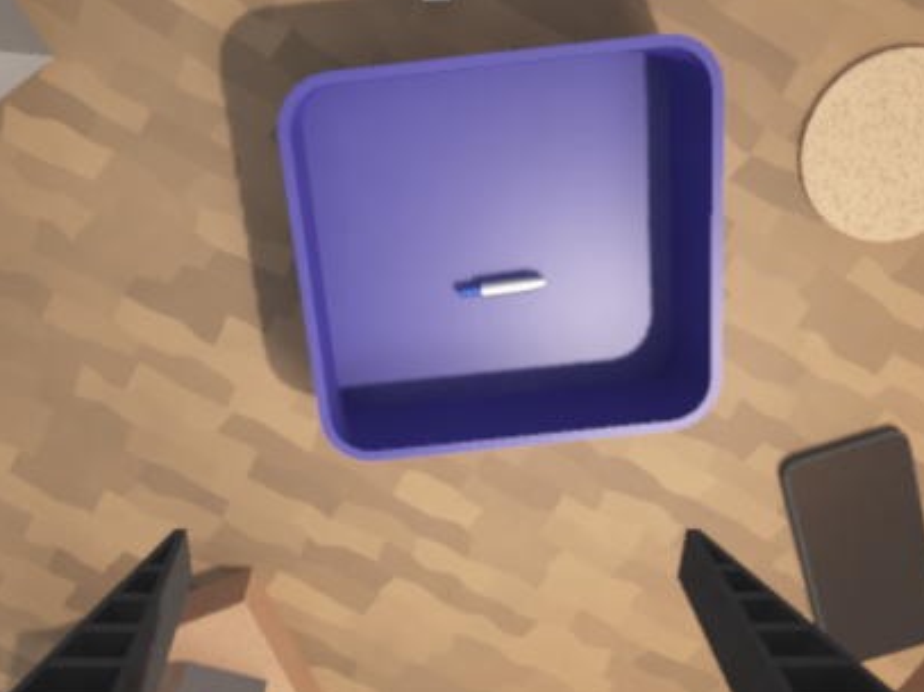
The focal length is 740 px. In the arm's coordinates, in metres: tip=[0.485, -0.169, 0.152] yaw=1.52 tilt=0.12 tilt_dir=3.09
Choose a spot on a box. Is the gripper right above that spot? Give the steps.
Box: at (241, 645)
Where the gripper would land: (406, 270)
Gap right in the picture ≈ -0.088 m
Gap up in the picture ≈ -0.201 m
Picture right, in the arm's axes = (cos(yaw), sin(yaw)) = (cos(1.52), sin(1.52)) = (0.051, 0.999)
Picture up, in the arm's axes = (-sin(yaw), cos(yaw)) = (-0.999, 0.051)
Move = gap right · picture right + gap up · picture up = -0.088 · (0.051, 0.999) + (-0.201) · (-0.999, 0.051) = (0.196, -0.098) m
Goal = tip + move = (0.485, -0.169) + (0.196, -0.098) = (0.681, -0.267) m
Distance to move = √(0.196² + (-0.098)²) = 0.219 m
Lined up (within 0.02 m)? 0.219 ≥ 0.02, so no
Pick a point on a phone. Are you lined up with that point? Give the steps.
Phone: at (863, 543)
Where the gripper would land: (406, 270)
Gap right in the picture ≈ 0.254 m
Gap up in the picture ≈ -0.154 m
Picture right, in the arm's axes = (cos(yaw), sin(yaw)) = (cos(1.52), sin(1.52)) = (0.051, 0.999)
Picture up, in the arm's axes = (-sin(yaw), cos(yaw)) = (-0.999, 0.051)
Move = gap right · picture right + gap up · picture up = 0.254 · (0.051, 0.999) + (-0.154) · (-0.999, 0.051) = (0.167, 0.246) m
Goal = tip + move = (0.485, -0.169) + (0.167, 0.246) = (0.652, 0.077) m
Distance to move = √(0.167² + 0.246²) = 0.297 m
Lined up (within 0.02 m)? 0.297 ≥ 0.02, so no
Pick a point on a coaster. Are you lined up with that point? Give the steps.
Coaster: at (891, 144)
Where the gripper would land: (406, 270)
Gap right in the picture ≈ 0.233 m
Gap up in the picture ≈ 0.063 m
Picture right, in the arm's axes = (cos(yaw), sin(yaw)) = (cos(1.52), sin(1.52)) = (0.051, 0.999)
Picture up, in the arm's axes = (-sin(yaw), cos(yaw)) = (-0.999, 0.051)
Move = gap right · picture right + gap up · picture up = 0.233 · (0.051, 0.999) + 0.063 · (-0.999, 0.051) = (-0.051, 0.236) m
Goal = tip + move = (0.485, -0.169) + (-0.051, 0.236) = (0.434, 0.067) m
Distance to move = √((-0.051)² + 0.236²) = 0.241 m
Lined up (within 0.02 m)? 0.241 ≥ 0.02, so no
